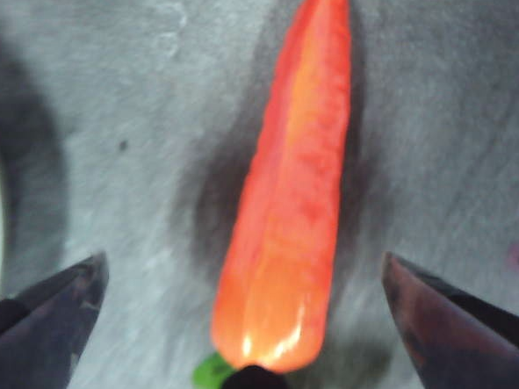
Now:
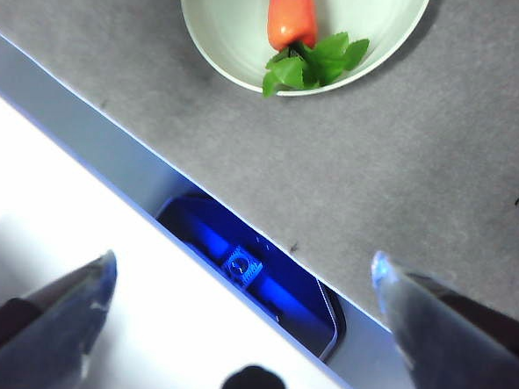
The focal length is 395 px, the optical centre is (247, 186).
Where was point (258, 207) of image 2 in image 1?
out of view
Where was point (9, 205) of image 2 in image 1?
out of view
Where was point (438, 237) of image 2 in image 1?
out of view
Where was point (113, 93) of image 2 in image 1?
out of view
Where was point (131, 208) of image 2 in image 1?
out of view
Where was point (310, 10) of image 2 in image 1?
out of view
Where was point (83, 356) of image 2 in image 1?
on the gripper
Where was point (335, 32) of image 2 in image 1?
out of view
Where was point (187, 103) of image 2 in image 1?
out of view
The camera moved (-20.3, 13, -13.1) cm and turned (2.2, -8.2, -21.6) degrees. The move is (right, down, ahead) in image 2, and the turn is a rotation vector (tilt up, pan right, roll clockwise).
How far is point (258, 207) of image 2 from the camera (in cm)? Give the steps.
Match in image 1: out of view, so can't triangulate
Estimated depth ≈ 32.8 cm
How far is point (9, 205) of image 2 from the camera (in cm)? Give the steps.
Match in image 1: out of view, so can't triangulate
Estimated depth ≈ 38.7 cm
